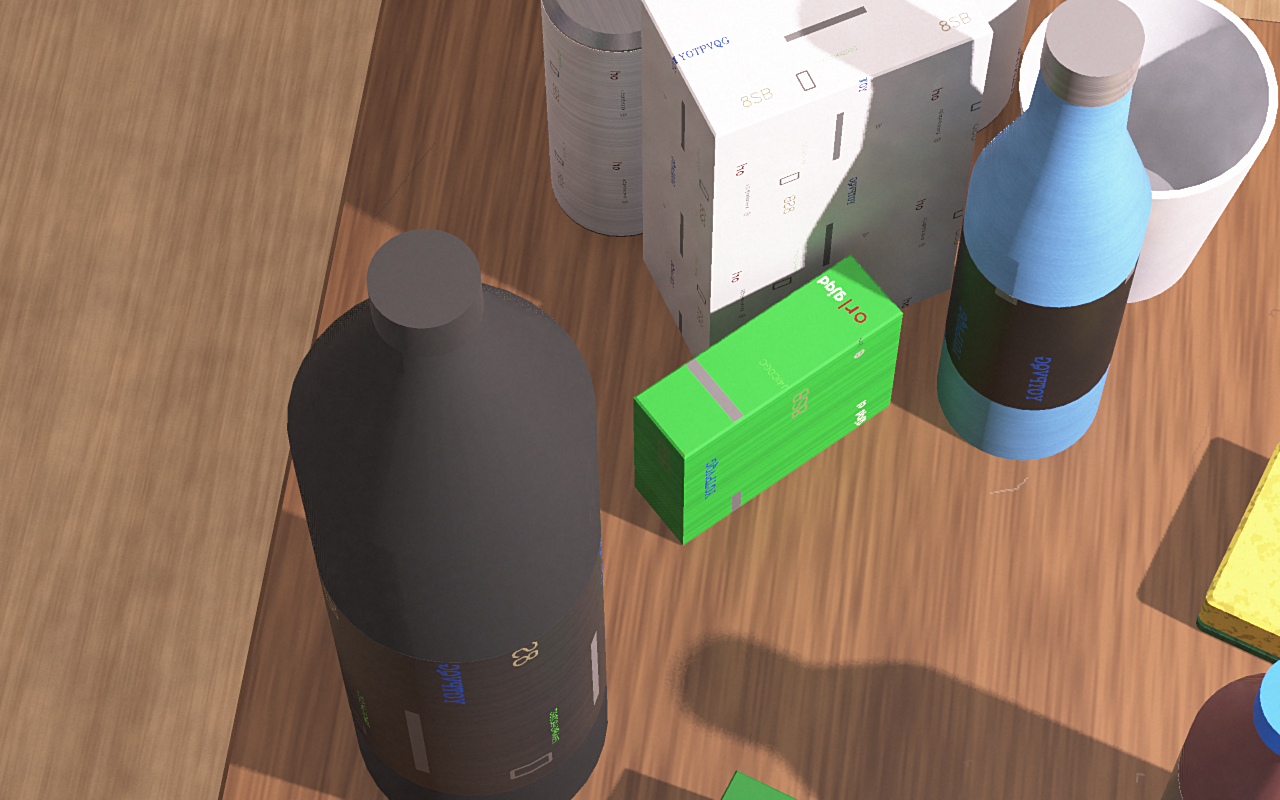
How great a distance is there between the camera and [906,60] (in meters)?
1.026

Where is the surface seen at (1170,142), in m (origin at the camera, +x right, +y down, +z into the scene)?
(0.198, -0.096, 1.185)

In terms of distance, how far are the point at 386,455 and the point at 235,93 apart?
131.6cm

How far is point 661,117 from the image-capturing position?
1.074 meters

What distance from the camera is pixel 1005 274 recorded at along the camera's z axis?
3.421 ft

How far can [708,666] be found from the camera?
1.116 meters

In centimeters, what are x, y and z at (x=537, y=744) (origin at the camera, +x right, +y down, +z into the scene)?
(-3.3, 11.2, 102.7)

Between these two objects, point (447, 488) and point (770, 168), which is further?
point (770, 168)

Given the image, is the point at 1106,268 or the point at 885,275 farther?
the point at 885,275

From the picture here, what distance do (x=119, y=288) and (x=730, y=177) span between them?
3.611ft

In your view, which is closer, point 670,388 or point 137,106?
point 670,388

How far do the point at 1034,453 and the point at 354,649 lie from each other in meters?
0.293

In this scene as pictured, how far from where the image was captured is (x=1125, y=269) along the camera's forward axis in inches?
41.20

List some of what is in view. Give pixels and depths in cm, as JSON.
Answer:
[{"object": "box", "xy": [765, 399], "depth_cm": 108.3}]

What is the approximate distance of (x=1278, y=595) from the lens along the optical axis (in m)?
1.099

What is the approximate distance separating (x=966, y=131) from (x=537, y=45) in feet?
0.723

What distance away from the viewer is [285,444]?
6.637 ft

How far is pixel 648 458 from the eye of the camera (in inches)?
43.74
